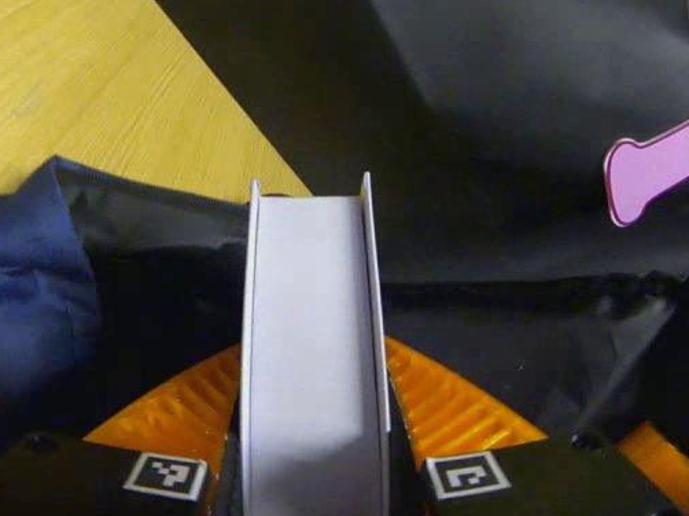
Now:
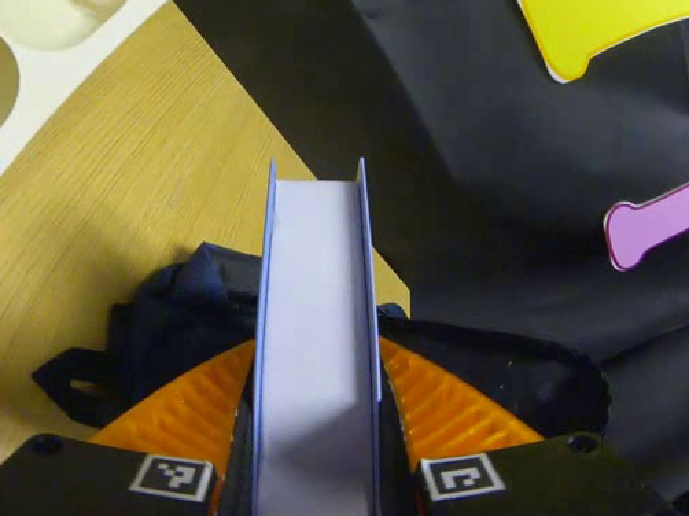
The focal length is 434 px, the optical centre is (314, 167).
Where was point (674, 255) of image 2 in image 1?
[671, 211]
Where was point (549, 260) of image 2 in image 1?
[543, 214]
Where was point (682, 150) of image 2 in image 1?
[684, 80]
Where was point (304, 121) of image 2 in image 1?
[229, 37]
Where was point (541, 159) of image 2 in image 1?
[530, 83]
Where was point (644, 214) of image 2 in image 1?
[647, 156]
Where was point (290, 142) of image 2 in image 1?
[212, 67]
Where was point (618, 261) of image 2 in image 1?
[618, 214]
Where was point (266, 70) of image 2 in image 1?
out of view
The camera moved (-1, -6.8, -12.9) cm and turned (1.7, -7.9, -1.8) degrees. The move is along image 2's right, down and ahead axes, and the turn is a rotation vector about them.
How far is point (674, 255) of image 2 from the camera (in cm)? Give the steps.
Same point in image 1: (671, 211)
Lens distortion: too large to triangulate
Estimated depth ≈ 49.8 cm
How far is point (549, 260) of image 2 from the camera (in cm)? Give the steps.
Same point in image 1: (543, 214)
Lens distortion: too large to triangulate
Estimated depth ≈ 57.8 cm
